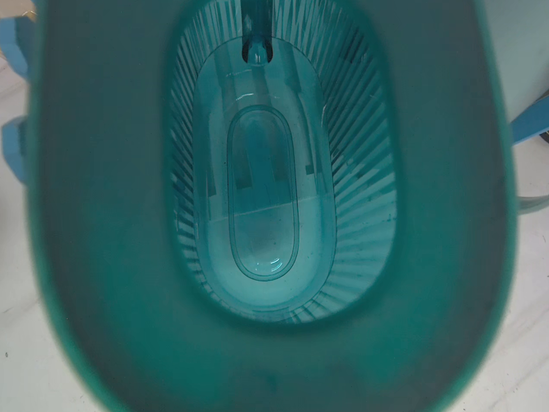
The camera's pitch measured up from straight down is 10 degrees.
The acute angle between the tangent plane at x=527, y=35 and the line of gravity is 20 degrees.
